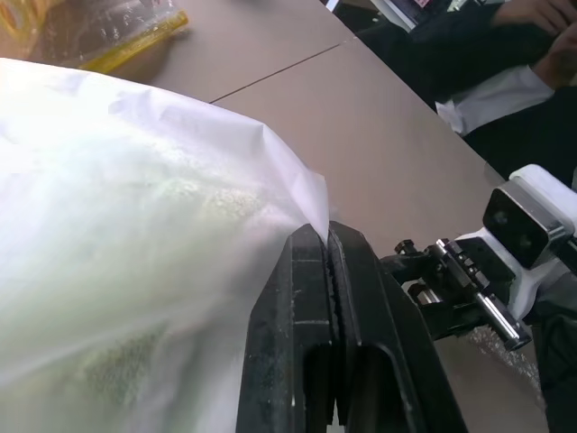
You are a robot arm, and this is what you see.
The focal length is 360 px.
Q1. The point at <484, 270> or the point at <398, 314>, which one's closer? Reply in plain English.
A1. The point at <398, 314> is closer to the camera.

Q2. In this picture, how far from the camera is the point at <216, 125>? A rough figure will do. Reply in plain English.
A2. Looks like 11 cm.

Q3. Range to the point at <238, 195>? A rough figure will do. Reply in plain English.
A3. I'd say 10 cm.

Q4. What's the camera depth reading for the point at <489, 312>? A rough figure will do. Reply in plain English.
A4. Approximately 18 cm.

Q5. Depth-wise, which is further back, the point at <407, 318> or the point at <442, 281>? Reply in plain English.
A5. Looks like the point at <442, 281>.

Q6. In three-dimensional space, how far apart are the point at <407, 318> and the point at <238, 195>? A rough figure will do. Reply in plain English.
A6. Looks like 6 cm.

